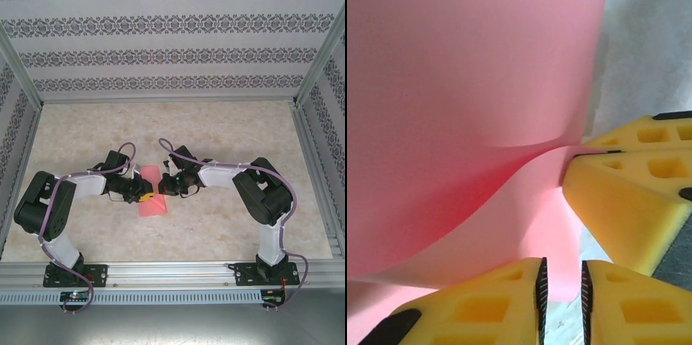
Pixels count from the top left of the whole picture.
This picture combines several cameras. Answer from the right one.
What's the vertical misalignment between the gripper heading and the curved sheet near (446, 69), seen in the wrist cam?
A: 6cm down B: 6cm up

B

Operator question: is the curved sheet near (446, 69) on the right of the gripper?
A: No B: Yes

A

